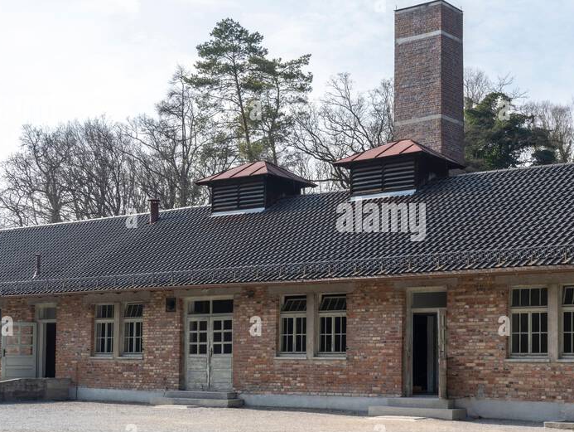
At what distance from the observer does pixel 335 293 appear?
66.8ft

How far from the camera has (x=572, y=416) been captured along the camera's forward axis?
1626 centimetres

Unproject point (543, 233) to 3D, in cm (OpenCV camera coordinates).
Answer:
(522, 34, 1766)

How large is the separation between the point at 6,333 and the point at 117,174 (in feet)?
65.4

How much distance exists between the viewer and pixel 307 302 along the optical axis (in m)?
20.8

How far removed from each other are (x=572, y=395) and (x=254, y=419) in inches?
250

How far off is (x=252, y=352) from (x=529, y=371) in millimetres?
7189

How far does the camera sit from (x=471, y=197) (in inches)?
826

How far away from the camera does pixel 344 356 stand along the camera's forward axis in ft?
65.3

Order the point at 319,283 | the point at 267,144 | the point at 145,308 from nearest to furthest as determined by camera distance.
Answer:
the point at 319,283 < the point at 145,308 < the point at 267,144

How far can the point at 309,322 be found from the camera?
20.6 metres

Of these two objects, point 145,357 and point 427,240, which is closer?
point 427,240

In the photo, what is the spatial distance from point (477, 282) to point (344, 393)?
4.10 m

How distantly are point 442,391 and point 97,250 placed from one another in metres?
13.4

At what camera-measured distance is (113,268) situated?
25.5 m

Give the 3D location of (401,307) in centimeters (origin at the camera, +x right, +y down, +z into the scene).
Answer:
(248, 198, 1909)

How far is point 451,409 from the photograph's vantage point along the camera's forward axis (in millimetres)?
17569

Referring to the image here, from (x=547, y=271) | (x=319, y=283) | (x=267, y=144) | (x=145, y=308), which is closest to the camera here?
(x=547, y=271)

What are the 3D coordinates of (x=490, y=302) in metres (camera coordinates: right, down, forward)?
(4.15, 1.75, 17.77)

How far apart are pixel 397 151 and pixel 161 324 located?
7.58 meters

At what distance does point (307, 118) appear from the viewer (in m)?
40.3

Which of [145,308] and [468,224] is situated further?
[145,308]

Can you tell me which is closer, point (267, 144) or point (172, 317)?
point (172, 317)
